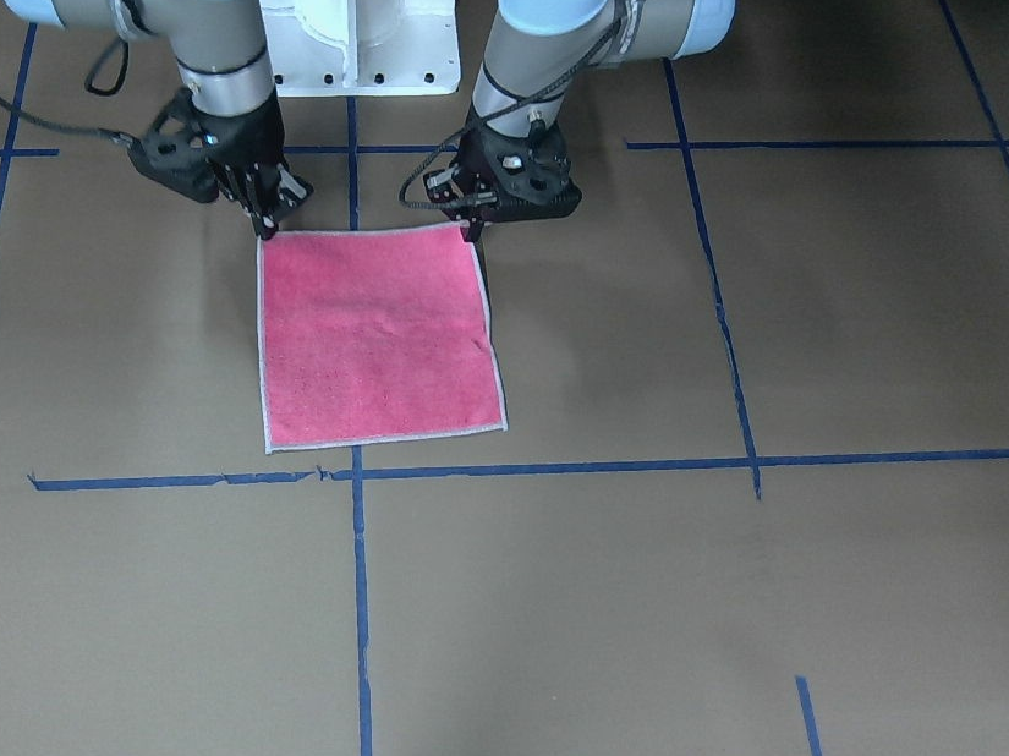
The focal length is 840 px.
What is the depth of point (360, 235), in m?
0.947
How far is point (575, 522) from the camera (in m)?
0.821
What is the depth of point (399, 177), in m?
0.977
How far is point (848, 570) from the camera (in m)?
0.814
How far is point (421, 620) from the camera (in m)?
0.779
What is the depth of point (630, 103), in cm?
104.4
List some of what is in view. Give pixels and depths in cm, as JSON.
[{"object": "pink towel with white edge", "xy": [376, 335], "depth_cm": 89.3}]
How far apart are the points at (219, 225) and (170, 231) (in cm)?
5.4
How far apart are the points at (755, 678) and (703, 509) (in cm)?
16.0
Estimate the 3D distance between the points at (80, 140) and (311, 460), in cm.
48.1
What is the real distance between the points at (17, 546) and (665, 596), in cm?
61.1
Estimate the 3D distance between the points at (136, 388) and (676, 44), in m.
0.595
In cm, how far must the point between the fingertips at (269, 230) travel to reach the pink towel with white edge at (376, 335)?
15.4
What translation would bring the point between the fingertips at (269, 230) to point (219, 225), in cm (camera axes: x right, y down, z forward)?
-6.8, -1.8, 7.2
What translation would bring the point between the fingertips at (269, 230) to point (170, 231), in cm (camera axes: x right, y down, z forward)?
-12.1, -1.0, 6.7
